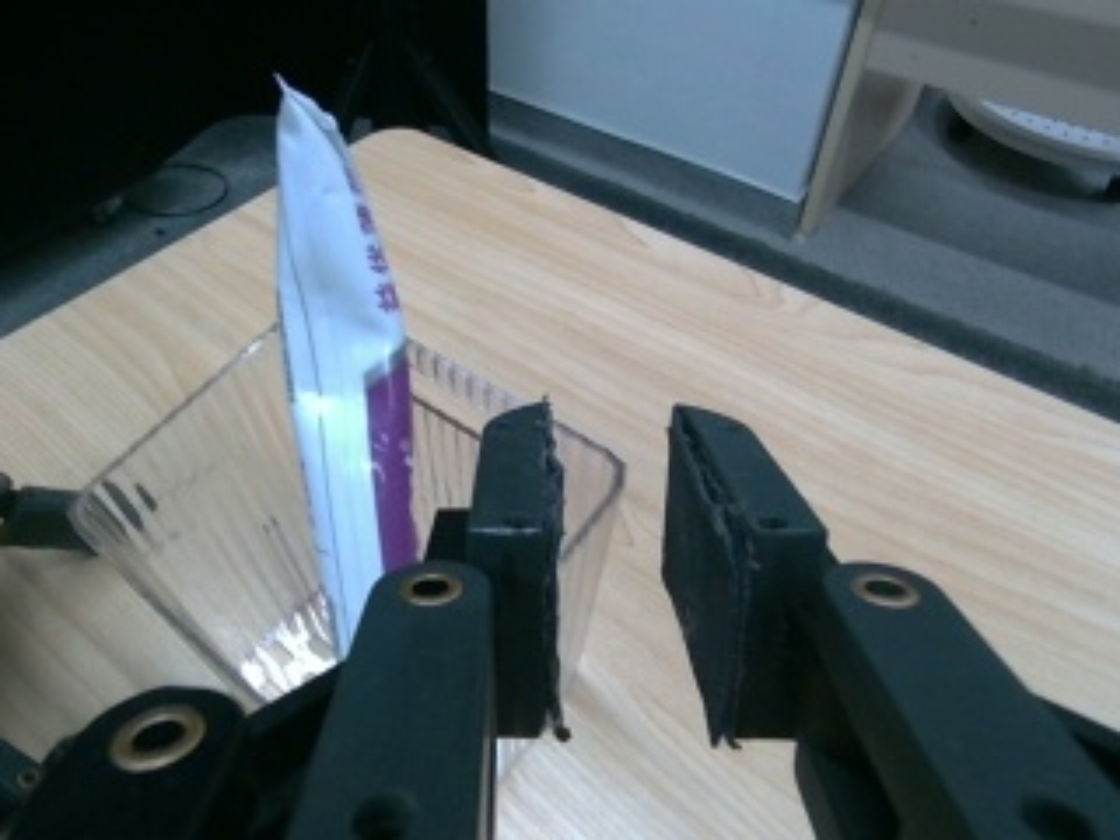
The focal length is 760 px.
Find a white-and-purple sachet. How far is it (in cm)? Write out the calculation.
Position in the image: (337, 404)
Endpoints: (289, 368), (403, 355)
Apparent size = sqrt((403 - 289)^2 + (368 - 355)^2) = 115 px
Physical size: about 3.1 cm
Depth = focal length * physical size / apparent size = 760 * 3.1 / 115 = 20.5 cm
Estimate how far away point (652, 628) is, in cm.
27.9
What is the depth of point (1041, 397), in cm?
35.4
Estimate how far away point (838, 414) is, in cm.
34.7
